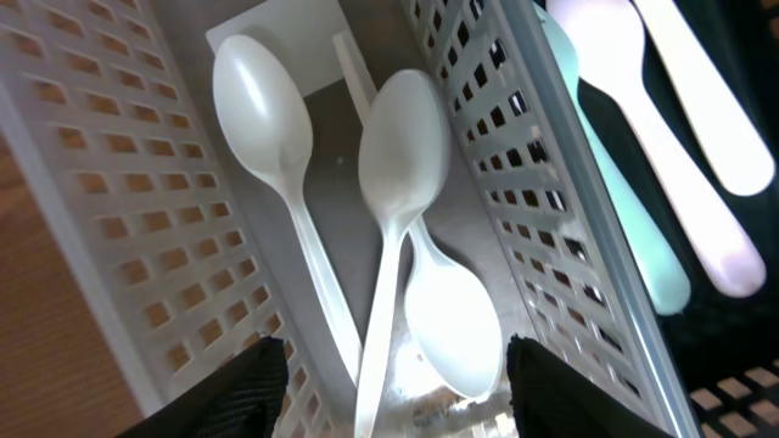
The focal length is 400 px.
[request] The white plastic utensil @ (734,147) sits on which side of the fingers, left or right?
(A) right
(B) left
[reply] A
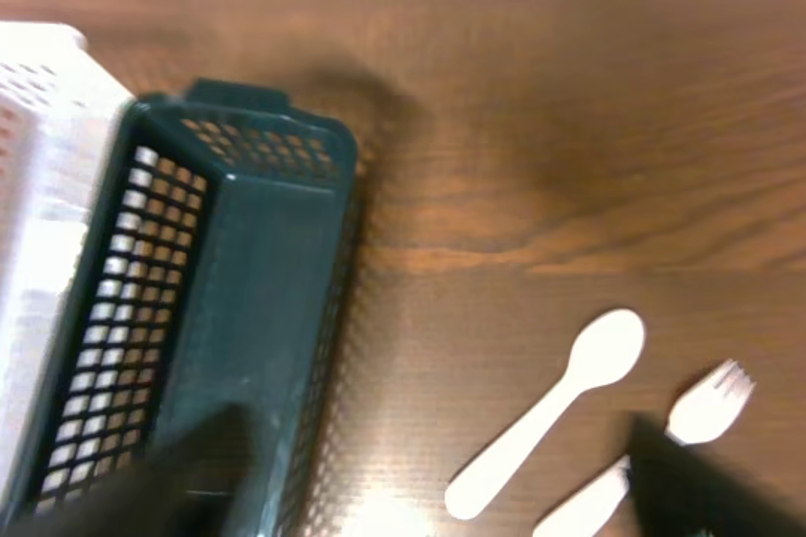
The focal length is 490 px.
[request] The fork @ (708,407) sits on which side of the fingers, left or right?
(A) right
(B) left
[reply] A
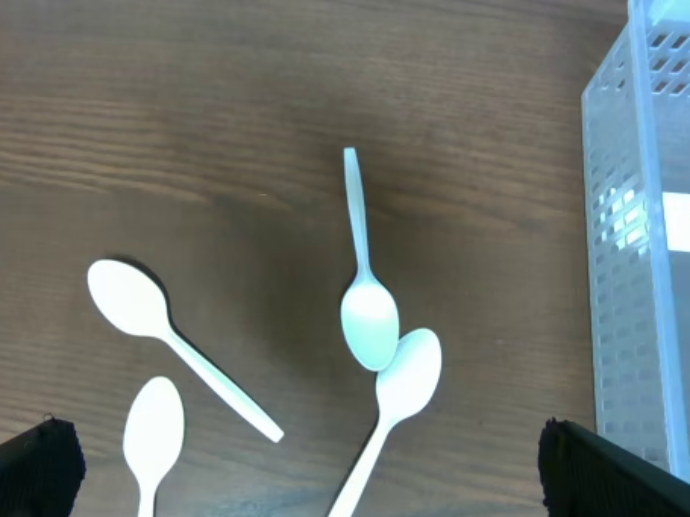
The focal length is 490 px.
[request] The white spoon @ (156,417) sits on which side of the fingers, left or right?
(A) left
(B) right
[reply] A
